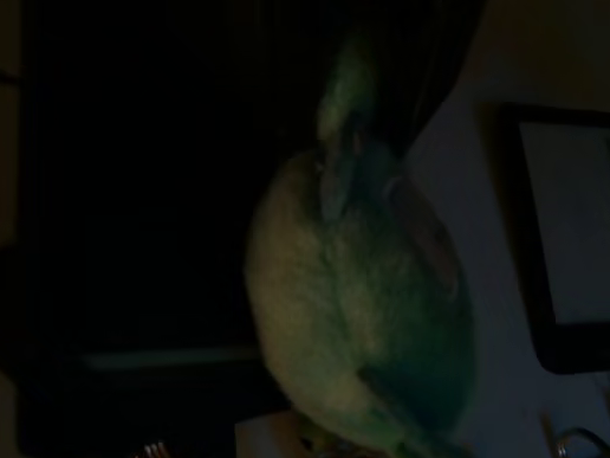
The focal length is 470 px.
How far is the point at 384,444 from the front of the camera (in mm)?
67

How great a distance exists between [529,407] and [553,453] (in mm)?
17

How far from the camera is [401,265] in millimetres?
67

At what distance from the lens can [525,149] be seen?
18.8cm

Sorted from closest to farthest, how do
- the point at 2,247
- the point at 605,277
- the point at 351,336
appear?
1. the point at 351,336
2. the point at 2,247
3. the point at 605,277

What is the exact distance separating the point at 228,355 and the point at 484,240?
12.1cm

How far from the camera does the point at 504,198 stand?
0.184 m

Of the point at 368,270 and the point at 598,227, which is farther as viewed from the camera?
the point at 598,227

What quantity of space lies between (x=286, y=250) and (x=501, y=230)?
136mm

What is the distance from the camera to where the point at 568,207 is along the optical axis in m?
0.188

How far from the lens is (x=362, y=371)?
6.4 cm

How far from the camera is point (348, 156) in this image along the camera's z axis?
0.218 feet

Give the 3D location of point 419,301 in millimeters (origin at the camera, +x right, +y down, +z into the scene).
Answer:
(16, 10, 67)

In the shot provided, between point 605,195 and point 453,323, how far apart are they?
0.540 ft

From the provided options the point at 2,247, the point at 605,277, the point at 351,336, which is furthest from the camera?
the point at 605,277

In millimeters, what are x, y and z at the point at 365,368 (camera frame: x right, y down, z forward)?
(8, 19, 64)

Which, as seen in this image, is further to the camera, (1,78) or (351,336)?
(1,78)

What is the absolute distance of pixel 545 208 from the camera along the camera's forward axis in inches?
7.24

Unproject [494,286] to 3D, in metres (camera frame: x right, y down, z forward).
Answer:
(0.067, 0.021, 0.167)

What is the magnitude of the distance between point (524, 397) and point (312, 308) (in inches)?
4.96

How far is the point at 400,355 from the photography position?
0.213 ft

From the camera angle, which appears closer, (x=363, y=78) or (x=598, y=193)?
(x=363, y=78)
